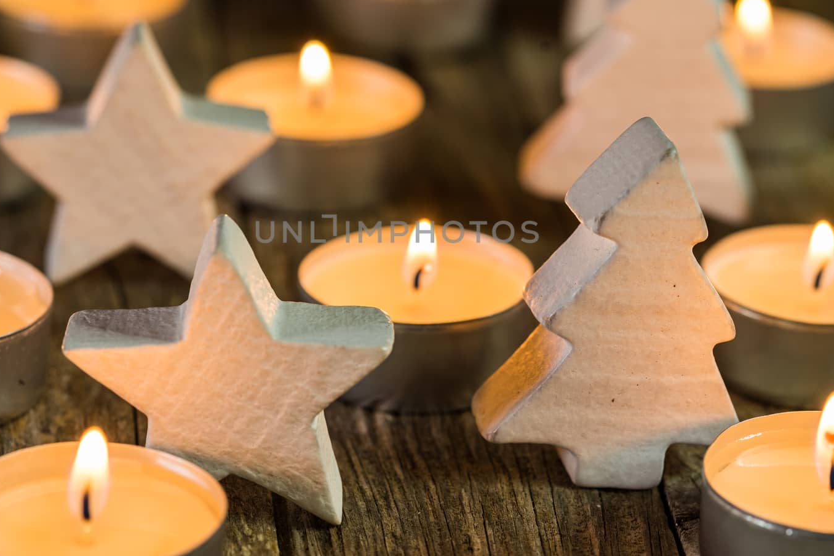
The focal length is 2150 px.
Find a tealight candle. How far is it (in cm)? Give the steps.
Pixel: (427, 309)
Endpoints: (309, 254), (513, 350)
Apparent size = √((513 - 309)² + (350 - 254)²) = 225 px
Actual size ≈ 3.8 cm
Distance = focal length × actual size / apparent size = 2150 × 3.8 / 225 = 36.3 cm
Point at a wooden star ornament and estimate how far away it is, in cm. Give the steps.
Pixel: (237, 372)
Endpoints: (78, 313), (323, 408)
Apparent size = √((323 - 78)² + (408 - 313)²) = 263 px
Actual size ≈ 3.8 cm
Distance = focal length × actual size / apparent size = 2150 × 3.8 / 263 = 31.1 cm
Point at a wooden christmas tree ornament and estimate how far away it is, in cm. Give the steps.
Pixel: (617, 328)
Endpoints: (588, 484), (655, 124)
Apparent size = √((655 - 588)² + (484 - 124)²) = 366 px
Actual size ≈ 5.5 cm
Distance = focal length × actual size / apparent size = 2150 × 5.5 / 366 = 32.3 cm
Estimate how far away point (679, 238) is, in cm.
31.3
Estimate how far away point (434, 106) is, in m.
0.450
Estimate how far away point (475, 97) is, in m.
0.454
